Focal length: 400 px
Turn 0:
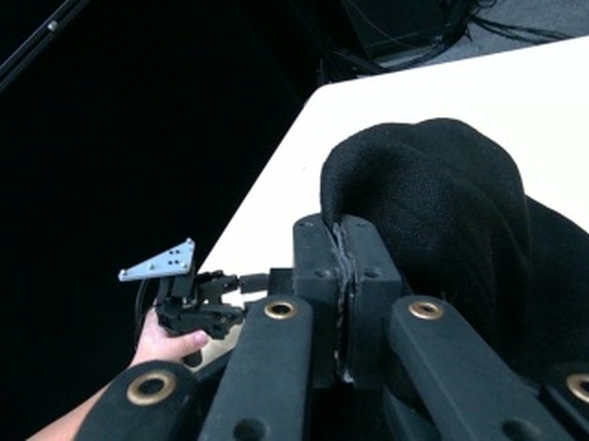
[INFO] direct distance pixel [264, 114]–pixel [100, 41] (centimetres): 66
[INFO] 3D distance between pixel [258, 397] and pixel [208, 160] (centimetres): 148
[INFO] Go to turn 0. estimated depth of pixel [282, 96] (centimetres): 172
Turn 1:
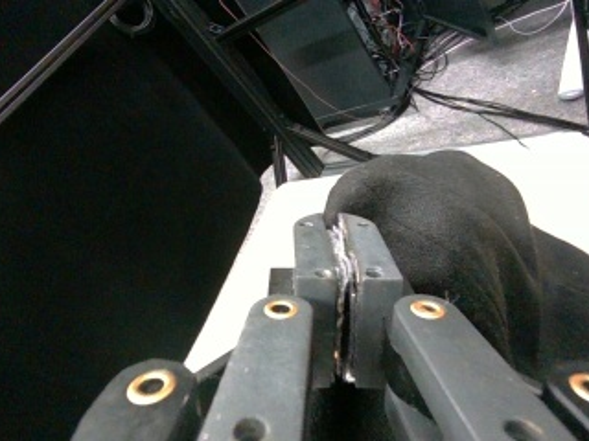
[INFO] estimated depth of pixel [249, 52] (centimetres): 155
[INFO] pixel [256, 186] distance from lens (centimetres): 178
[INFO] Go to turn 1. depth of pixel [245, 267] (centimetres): 69
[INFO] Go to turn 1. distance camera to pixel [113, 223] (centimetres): 125
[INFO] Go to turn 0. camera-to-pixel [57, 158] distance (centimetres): 113
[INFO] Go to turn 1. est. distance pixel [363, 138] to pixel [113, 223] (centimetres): 117
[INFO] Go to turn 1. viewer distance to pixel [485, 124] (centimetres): 149
